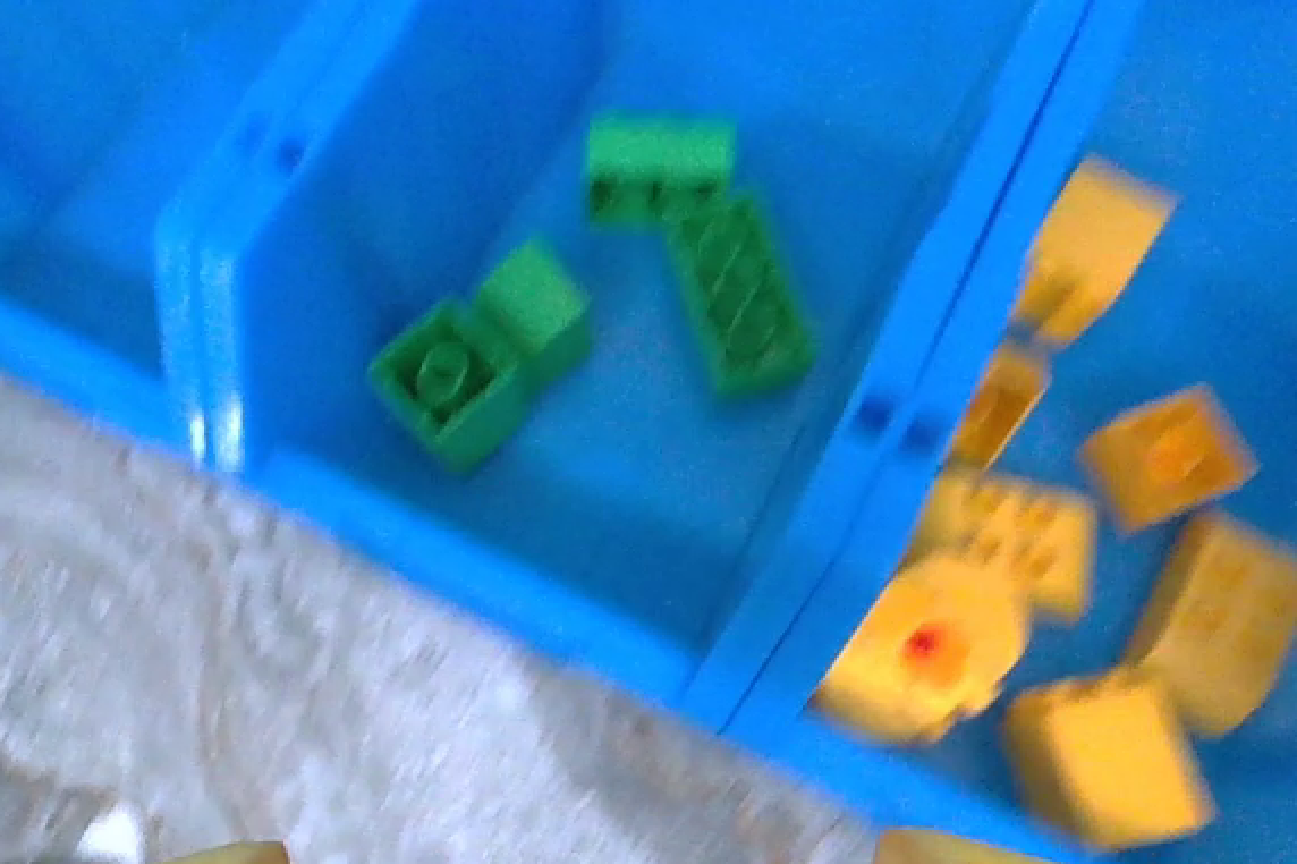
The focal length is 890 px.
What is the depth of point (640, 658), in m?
0.222
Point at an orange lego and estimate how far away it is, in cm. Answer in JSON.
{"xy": [1218, 622], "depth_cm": 25.6}
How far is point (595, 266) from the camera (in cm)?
31.2
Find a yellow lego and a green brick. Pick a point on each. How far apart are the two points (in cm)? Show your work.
Yellow lego: at (1168, 454), depth ≈ 26.9 cm
Green brick: at (731, 273), depth ≈ 28.8 cm
Gap in the image plane ≈ 14.5 cm
Depth gap = 28.8 - 26.9 = 1.9 cm
Straight-line distance = sqrt(gap in the image plane^2 + depth gap^2) = sqrt(14.5^2 + 1.9^2) = 14.6 cm
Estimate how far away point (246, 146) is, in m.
0.200
